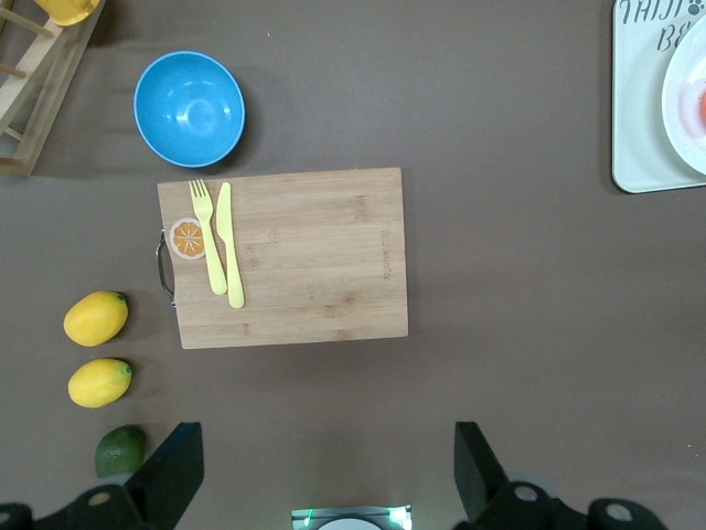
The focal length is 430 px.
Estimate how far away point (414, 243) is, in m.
0.599
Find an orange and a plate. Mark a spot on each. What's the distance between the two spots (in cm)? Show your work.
Orange: pixel (184, 234), depth ≈ 58.2 cm
Plate: pixel (685, 77), depth ≈ 55.7 cm
Difference across the image ≈ 69.7 cm
Depth difference = 58.2 − 55.7 = 2.5 cm
Straight-line distance = √(difference across the image² + depth difference²) = √(69.7² + 2.5²) = 69.7 cm
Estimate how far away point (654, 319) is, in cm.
62.3
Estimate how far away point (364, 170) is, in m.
0.570
